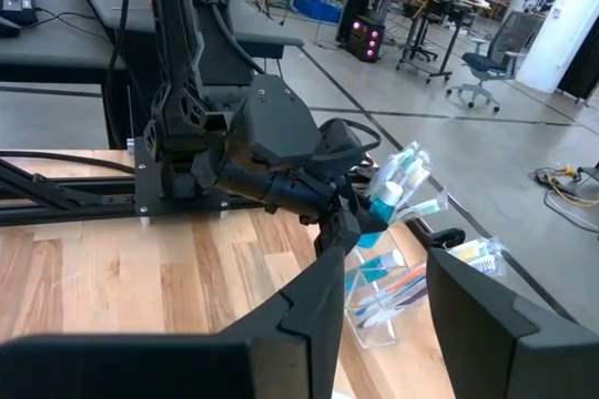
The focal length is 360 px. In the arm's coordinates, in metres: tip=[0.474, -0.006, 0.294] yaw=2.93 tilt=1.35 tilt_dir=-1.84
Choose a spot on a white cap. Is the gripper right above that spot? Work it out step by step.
White cap: pixel (392, 192)
Spot straight below the gripper: below the image
Offset right in the image ~ 0.079 m
Offset up in the image ~ 0.315 m
Image right, in the arm's axes = (cos(yaw), sin(yaw)) = (cos(2.93), sin(2.93)) = (-0.978, 0.210)
Image up, in the arm's axes = (-sin(yaw), cos(yaw)) = (-0.210, -0.978)
Move = offset right * image right + offset up * image up = 0.079 * (-0.978, 0.210) + 0.315 * (-0.210, -0.978) = (-0.143, -0.291) m
Goal = tip + move = (0.474, -0.006) + (-0.143, -0.291) = (0.331, -0.297) m
Length of the move = sqrt((-0.143)**2 + (-0.291)**2) = 0.324 m
Lined up (within 0.02 m)? 0.324 >= 0.02, so no
